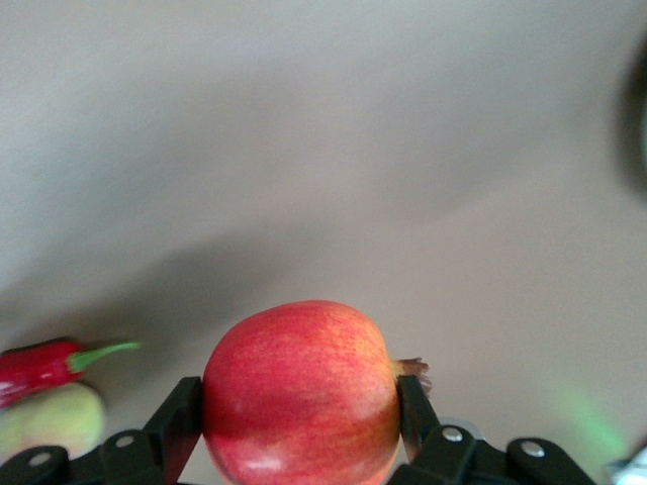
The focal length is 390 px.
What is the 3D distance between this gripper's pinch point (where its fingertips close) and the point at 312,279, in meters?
0.177

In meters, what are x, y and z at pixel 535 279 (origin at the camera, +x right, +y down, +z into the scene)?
(0.198, 0.033, 0.367)

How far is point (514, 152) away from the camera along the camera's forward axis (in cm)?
30.4

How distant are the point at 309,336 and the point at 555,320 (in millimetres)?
358

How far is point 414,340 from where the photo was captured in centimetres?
38.6

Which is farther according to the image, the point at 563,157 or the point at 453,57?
the point at 563,157

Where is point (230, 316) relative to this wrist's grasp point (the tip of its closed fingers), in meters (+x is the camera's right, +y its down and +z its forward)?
(-0.074, 0.005, 0.183)

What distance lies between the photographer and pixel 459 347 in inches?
15.69

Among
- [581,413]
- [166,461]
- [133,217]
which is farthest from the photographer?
[581,413]

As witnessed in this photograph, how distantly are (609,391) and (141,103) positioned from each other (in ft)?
1.874

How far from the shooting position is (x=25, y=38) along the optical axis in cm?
23.3

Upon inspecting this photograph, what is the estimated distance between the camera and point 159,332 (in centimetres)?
34.7

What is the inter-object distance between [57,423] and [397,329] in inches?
12.06

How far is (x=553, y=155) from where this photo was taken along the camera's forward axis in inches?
12.14

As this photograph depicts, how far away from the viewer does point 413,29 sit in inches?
10.02

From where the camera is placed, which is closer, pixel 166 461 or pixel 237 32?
pixel 166 461

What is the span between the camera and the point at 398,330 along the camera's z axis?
1.240 ft

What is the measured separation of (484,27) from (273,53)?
0.142 meters

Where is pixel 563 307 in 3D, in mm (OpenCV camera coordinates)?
(238, 64, 389)

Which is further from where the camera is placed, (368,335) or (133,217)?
(133,217)

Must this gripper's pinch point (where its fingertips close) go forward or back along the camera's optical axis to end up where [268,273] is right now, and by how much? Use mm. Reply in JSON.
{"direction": "forward", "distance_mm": 167}

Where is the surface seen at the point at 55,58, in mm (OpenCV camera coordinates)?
(-167, -115, 240)

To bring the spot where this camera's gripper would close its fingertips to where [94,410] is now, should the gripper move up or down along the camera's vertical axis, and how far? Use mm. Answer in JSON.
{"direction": "down", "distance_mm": 90}

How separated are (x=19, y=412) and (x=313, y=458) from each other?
0.335 metres

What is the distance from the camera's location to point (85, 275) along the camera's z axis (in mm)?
312

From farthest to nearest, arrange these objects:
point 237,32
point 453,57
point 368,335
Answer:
point 453,57, point 237,32, point 368,335

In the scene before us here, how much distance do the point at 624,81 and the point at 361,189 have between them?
209 mm
